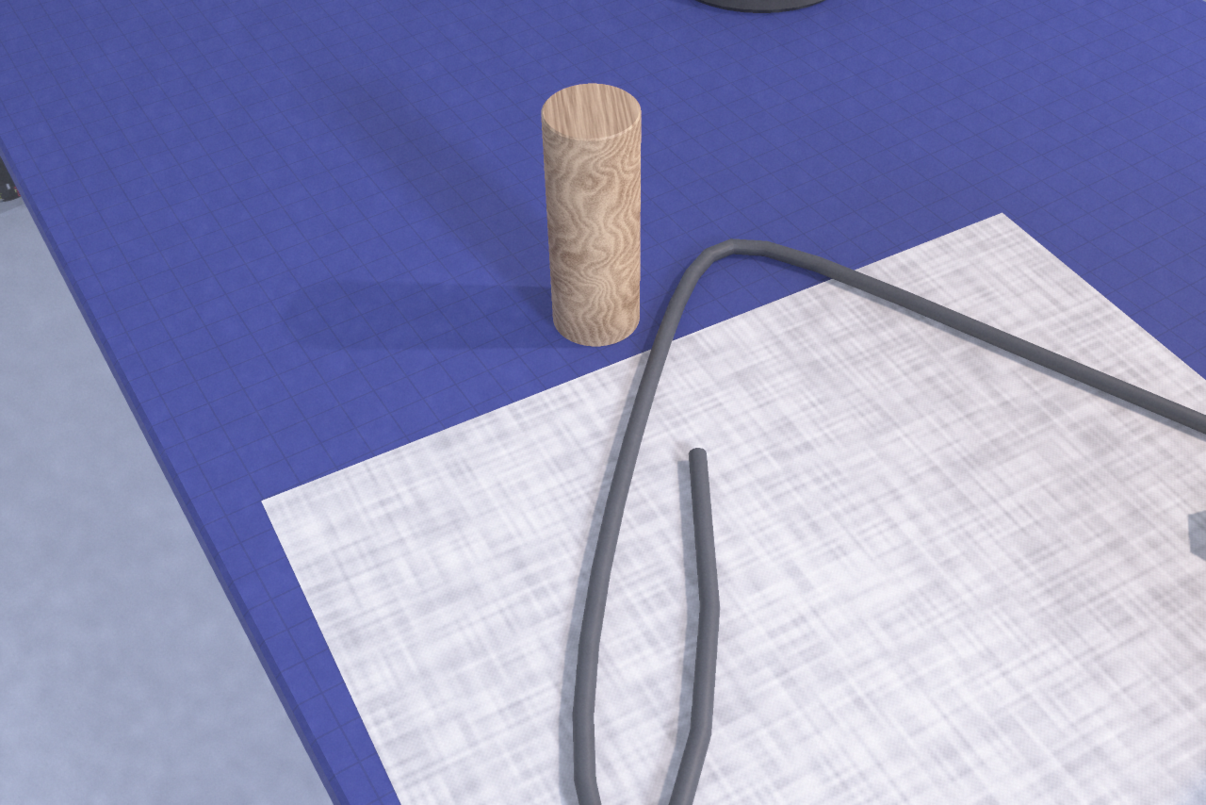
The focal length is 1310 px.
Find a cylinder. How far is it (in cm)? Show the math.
Position in the image: (593, 211)
Endpoints: (590, 84), (590, 345)
Size in the image = 345 - 84 = 261 px
Real size ≈ 9.4 cm
Depth = focal length · real size / size in the image = 1310 · 9.4 / 261 = 47.2 cm
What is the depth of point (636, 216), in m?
0.443
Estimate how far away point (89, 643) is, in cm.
137.4
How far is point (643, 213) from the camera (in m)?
0.528
